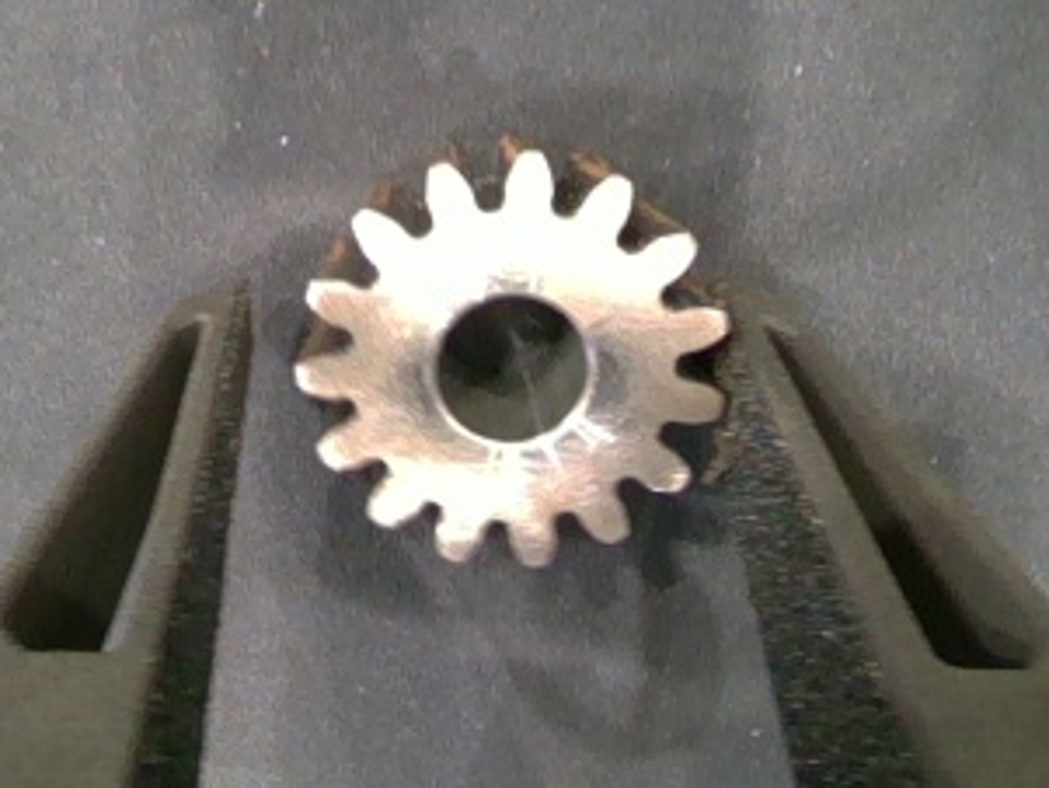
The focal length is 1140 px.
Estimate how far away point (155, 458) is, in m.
0.098
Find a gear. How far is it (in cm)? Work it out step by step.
Position in the image: (503, 371)
Edges: (384, 462), (656, 239)
Span in pixels = √((656 − 384)² + (462 − 239)²) = 352 px
Physical span ≈ 3.7 cm
Distance from the camera = focal length × physical span / span in pixels = 1140 × 3.7 / 352 = 12.0 cm
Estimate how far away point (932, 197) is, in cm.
13.1
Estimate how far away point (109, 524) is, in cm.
8.9
